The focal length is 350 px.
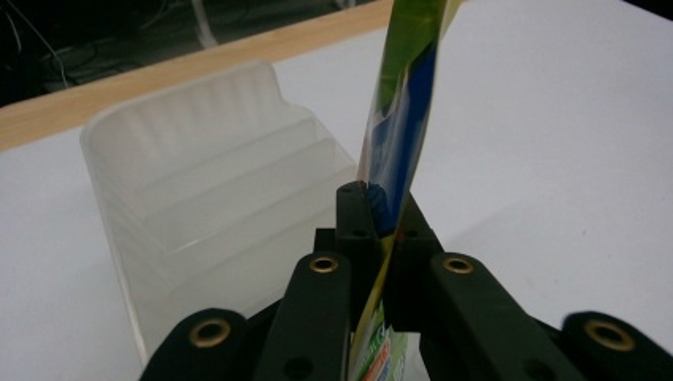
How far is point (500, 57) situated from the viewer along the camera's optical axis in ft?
1.318

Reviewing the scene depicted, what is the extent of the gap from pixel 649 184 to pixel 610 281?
11.5cm

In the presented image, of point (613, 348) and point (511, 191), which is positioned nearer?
point (613, 348)

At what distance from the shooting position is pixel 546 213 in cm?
27.5

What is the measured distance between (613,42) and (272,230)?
48.2 centimetres

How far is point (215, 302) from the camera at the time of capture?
22.1cm

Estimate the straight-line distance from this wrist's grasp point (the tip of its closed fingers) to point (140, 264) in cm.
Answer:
12.0

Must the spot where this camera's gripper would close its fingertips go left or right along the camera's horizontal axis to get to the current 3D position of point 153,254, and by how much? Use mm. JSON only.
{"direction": "left", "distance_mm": 112}

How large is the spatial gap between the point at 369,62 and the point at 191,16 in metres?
1.651

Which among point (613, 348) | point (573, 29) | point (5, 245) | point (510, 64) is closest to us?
point (613, 348)

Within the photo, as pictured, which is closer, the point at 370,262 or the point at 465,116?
the point at 370,262

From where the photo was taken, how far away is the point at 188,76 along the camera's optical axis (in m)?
0.400

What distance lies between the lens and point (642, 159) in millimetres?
312

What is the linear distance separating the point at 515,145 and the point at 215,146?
0.866 feet

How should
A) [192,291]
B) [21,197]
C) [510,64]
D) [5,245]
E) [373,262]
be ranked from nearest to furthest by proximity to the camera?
[373,262]
[192,291]
[5,245]
[21,197]
[510,64]

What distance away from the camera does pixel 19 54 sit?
1.397 metres

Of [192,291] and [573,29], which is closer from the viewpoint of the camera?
[192,291]

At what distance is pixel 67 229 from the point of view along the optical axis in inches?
10.22

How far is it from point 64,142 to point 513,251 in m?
0.395

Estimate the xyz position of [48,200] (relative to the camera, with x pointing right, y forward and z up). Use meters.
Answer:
(-0.232, 0.274, -0.008)

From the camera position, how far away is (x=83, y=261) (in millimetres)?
245

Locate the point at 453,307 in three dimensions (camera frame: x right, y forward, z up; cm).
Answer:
(2.1, 6.2, -2.1)

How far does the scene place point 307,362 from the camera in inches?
1.95

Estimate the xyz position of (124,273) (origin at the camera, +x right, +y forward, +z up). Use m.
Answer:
(-0.089, 0.144, -0.035)

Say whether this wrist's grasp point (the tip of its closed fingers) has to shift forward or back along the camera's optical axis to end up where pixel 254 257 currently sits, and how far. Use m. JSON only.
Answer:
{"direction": "forward", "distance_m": 0.127}

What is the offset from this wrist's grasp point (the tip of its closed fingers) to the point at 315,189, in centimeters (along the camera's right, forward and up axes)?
(-2.7, 16.0, 0.8)

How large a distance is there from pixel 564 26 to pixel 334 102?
34.1cm
